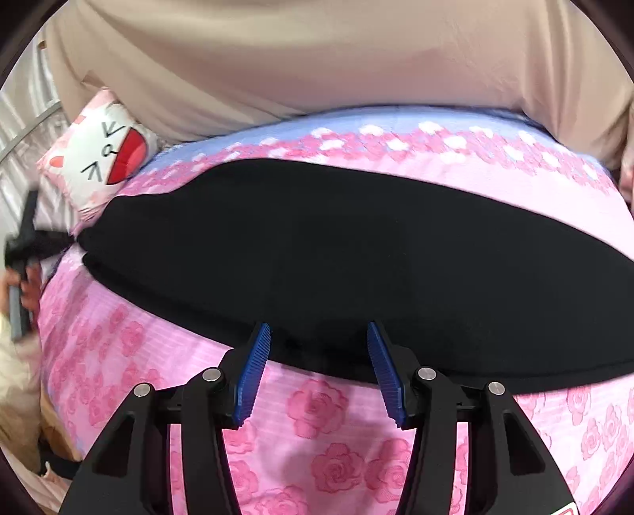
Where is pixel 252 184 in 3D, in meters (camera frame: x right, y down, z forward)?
(-0.080, -0.099, 0.277)

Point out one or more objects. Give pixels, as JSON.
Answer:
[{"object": "cushion", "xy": [103, 155]}]

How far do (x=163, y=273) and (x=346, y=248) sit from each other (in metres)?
0.192

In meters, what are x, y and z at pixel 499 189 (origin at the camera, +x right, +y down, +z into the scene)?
(0.214, -0.091, 0.221)

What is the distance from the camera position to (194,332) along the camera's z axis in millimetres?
183

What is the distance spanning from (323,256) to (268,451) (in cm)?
15.0

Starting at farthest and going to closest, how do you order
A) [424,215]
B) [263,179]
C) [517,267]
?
[263,179], [424,215], [517,267]

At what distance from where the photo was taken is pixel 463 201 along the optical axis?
0.203 meters

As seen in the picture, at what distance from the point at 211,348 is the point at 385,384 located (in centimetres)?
14.0

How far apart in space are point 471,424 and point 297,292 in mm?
145

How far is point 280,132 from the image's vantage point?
445 millimetres

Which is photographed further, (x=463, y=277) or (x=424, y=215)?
(x=424, y=215)

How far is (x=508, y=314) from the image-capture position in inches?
5.20

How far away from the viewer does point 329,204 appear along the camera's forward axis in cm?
23.1

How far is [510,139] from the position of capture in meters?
0.277

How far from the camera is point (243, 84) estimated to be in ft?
1.209

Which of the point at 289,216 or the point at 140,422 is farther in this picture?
the point at 289,216

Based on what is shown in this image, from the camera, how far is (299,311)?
0.566ft
